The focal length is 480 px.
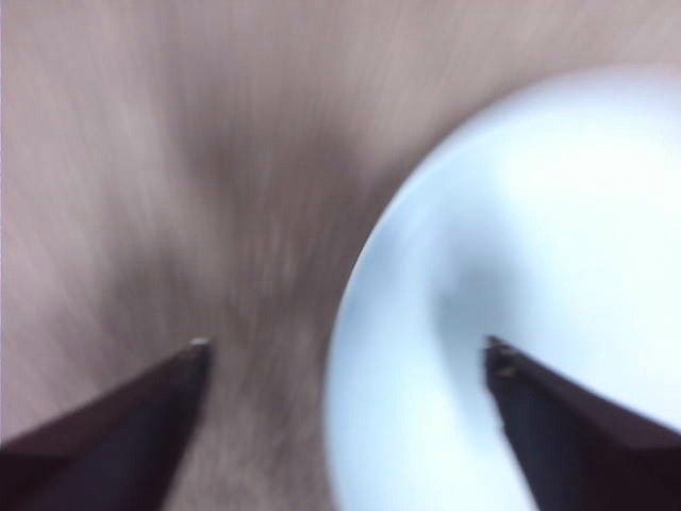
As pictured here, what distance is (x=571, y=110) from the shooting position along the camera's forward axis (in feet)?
0.613

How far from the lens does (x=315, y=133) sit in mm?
201

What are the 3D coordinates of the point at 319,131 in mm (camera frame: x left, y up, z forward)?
(12, 52, 201)

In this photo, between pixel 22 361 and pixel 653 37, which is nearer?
pixel 22 361

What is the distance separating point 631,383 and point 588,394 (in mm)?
105

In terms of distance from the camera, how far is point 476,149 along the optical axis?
0.186 meters

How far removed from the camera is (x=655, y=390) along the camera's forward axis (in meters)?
0.182

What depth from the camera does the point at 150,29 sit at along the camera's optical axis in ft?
0.678

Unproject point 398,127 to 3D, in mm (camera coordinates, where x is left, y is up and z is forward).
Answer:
(-21, 54, 202)

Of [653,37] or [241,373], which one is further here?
[653,37]

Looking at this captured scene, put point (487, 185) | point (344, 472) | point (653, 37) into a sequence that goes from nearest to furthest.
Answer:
point (344, 472) → point (487, 185) → point (653, 37)

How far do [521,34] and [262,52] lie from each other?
11.2 cm

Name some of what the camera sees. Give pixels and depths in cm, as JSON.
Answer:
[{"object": "plate", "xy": [532, 267], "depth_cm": 18.8}]

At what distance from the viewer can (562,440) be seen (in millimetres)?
95

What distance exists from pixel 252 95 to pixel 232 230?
0.059 metres

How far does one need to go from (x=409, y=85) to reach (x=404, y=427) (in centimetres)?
13.8

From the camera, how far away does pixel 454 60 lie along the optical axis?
207 millimetres

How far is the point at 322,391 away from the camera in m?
0.181
